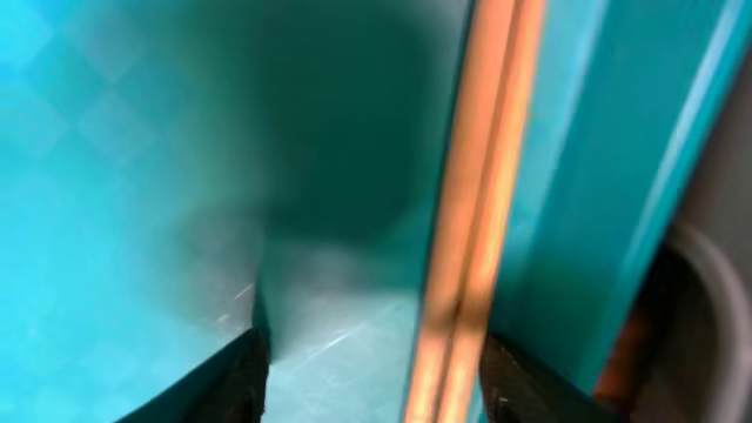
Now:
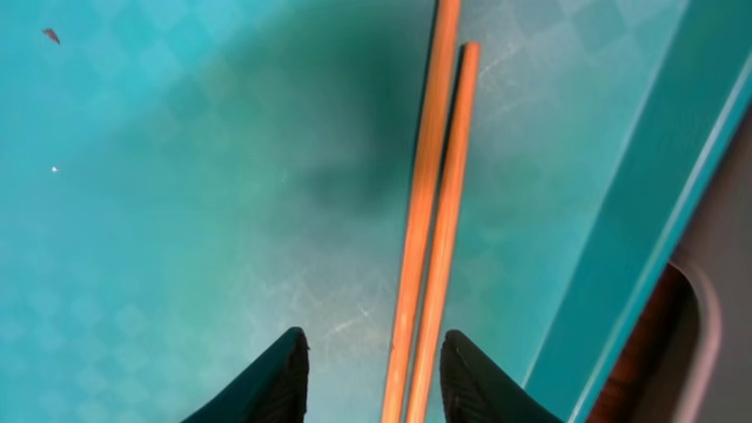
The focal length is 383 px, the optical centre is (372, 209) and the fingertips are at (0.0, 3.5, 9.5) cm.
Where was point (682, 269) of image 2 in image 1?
[678, 245]
